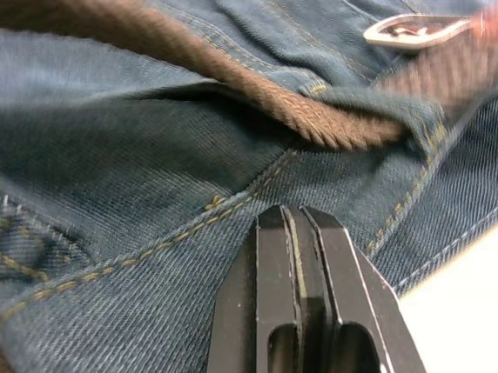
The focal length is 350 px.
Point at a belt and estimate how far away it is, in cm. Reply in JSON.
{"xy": [332, 130], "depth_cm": 10.9}
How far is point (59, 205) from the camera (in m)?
0.09
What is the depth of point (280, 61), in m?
0.14
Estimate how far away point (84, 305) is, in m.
0.08
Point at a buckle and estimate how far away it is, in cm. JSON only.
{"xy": [410, 30], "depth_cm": 15.1}
